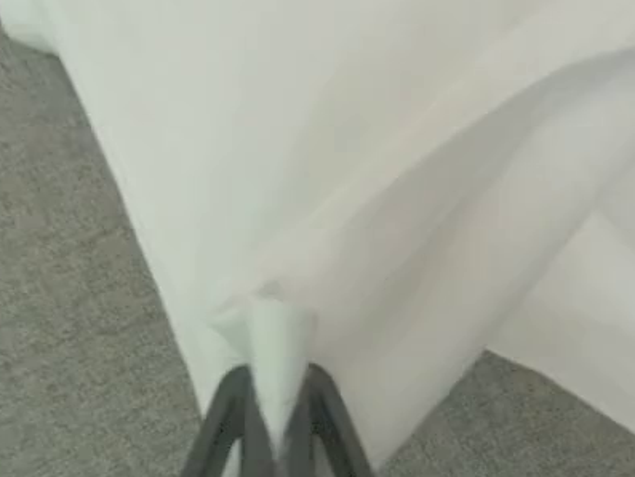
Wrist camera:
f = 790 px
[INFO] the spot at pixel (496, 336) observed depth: 0.175m
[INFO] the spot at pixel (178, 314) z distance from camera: 0.159m
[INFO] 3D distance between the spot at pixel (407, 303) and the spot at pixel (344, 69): 0.049m
